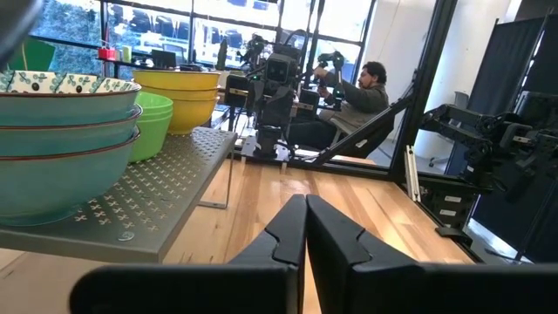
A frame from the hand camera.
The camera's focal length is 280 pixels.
1. What's the as-the-crow-flies distance from the surface at [506, 23] to the surface at [524, 143] (centimeters)? Digits only.
272.8
2. Is the surface at [161, 23] less than 200 cm from the camera?
No.
3. Tell me the distance from the camera to the surface at [322, 187]. Answer in centimeters. Digits only.
66.4
4. Hey, which is nearer the camera, the surface at [506, 23] or the surface at [473, 130]?
surface at [473, 130]
5. Estimate the distance from the camera to the surface at [381, 256]. Answer in centimeters. Digits only.
6.1
6. Does the surface at [524, 143] sit beyond the 100 cm mark from the camera?
No.
